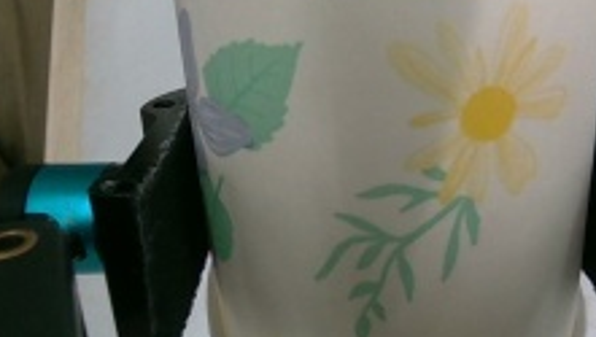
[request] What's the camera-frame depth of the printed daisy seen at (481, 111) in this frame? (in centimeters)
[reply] approx. 7.1 cm
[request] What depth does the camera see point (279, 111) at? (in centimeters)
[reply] approx. 7.4 cm
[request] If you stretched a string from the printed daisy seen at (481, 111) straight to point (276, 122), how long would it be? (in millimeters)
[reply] approx. 26 mm
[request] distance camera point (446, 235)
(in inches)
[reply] approx. 3.0 in
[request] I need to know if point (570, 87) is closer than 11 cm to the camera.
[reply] yep
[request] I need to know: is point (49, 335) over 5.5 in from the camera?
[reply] nope
